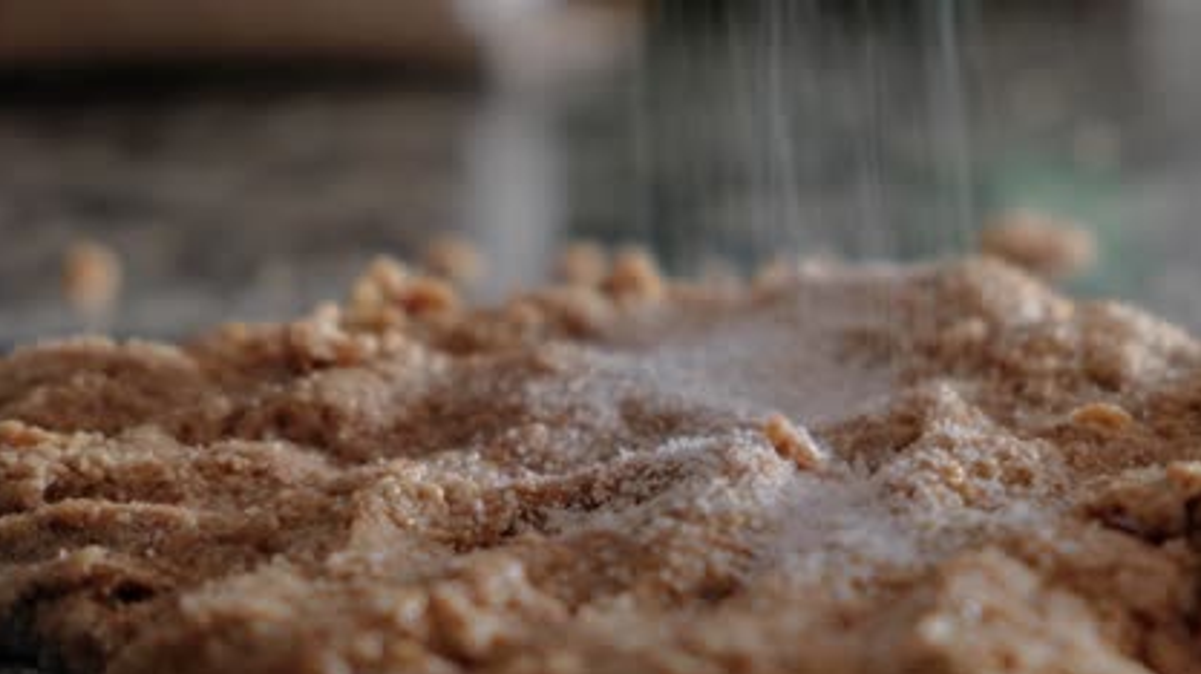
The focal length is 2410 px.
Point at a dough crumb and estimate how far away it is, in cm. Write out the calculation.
Location: (1041, 243)
Opposite edges: (980, 234), (1095, 254)
Size in the image = sqrt((1095 - 980)^2 + (254 - 234)^2) = 117 px
Actual size: about 1.8 cm
Depth = focal length * actual size / size in the image = 2410 * 1.8 / 117 = 37.1 cm
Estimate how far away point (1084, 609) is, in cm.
22.7
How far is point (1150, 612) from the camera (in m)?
0.227
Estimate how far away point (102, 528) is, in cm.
24.8
